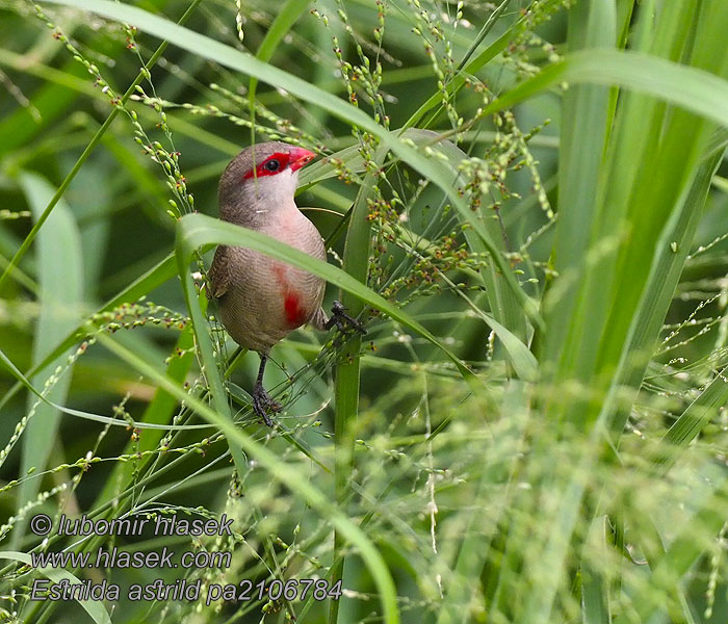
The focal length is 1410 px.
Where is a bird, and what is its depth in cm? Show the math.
Location: (259, 275)
Edge pixels: (263, 144), (271, 424)
Apparent size = √((271 - 263)² + (424 - 144)²) = 280 px
Physical size ≈ 6.9 cm
Distance from the camera = focal length × physical size / apparent size = 1410 × 6.9 / 280 = 34.7 cm
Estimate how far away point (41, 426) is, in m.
0.34
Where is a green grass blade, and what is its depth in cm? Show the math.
Location: (50, 326)
Edge pixels: (16, 544), (53, 188)
Apparent size = √((53 - 16)² + (544 - 188)²) = 358 px
Physical size ≈ 9.3 cm
Distance from the camera = focal length × physical size / apparent size = 1410 × 9.3 / 358 = 36.6 cm
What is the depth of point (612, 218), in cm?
24.7
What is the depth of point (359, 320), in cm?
30.6
